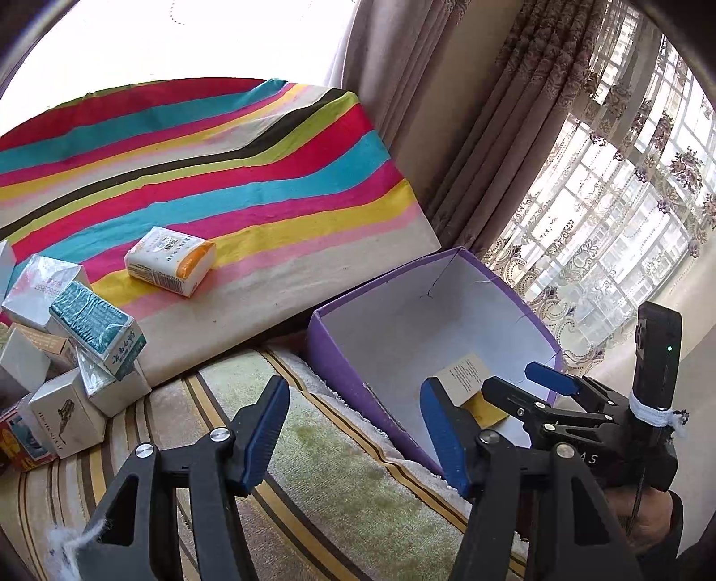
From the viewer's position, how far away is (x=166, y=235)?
19.7 cm

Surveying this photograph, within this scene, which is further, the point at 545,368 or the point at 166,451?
the point at 545,368

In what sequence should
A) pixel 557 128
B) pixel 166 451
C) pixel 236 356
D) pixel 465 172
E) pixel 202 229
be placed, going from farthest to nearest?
pixel 465 172
pixel 557 128
pixel 202 229
pixel 236 356
pixel 166 451

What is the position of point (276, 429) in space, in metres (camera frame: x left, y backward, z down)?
(0.028, -0.091, 0.044)

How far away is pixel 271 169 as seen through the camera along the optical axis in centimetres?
40.3

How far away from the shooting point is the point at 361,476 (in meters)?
0.12

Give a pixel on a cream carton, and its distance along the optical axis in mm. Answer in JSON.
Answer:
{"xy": [463, 373], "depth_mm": 321}

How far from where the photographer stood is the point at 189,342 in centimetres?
17.8

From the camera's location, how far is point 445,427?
8.3 centimetres

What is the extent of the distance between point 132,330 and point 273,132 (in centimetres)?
46.6

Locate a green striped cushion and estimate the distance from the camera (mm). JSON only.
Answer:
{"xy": [335, 491], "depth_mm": 109}

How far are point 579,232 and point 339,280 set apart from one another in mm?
965

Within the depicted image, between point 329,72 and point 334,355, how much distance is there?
68.7 centimetres

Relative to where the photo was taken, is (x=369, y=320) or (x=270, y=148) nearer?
(x=369, y=320)

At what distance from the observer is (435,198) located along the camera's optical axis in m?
0.99

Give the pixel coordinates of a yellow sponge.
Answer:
(490,411)

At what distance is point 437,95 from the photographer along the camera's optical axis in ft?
1.91

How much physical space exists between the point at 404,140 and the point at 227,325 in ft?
2.39

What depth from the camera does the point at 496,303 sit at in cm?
40.2

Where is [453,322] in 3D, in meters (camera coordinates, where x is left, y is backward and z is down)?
(-0.173, -0.456, 0.022)

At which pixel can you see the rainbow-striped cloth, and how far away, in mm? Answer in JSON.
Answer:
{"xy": [223, 178], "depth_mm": 341}
